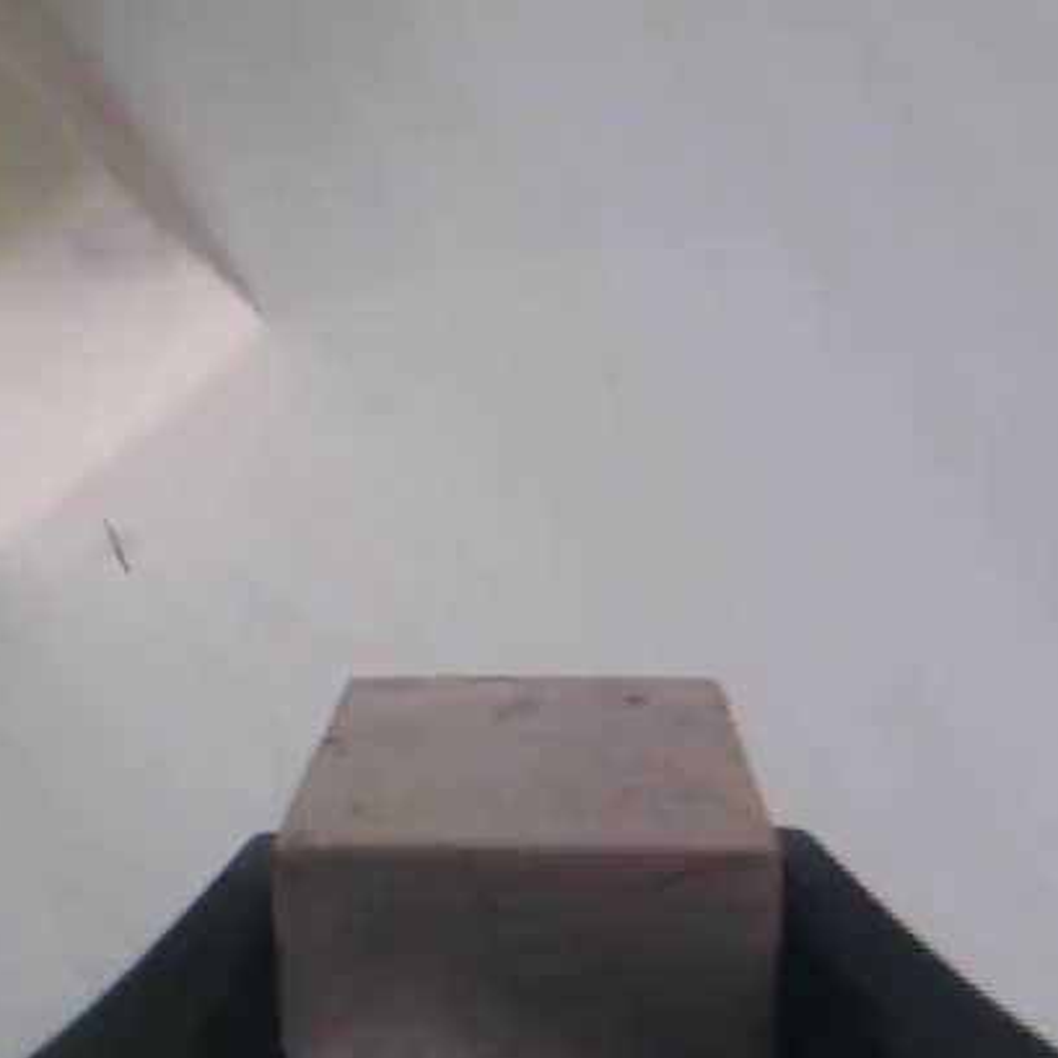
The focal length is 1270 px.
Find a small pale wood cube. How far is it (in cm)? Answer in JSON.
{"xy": [527, 867], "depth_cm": 9.3}
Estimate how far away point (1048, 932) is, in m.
0.25
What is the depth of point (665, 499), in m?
0.27
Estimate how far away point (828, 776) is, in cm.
26.0
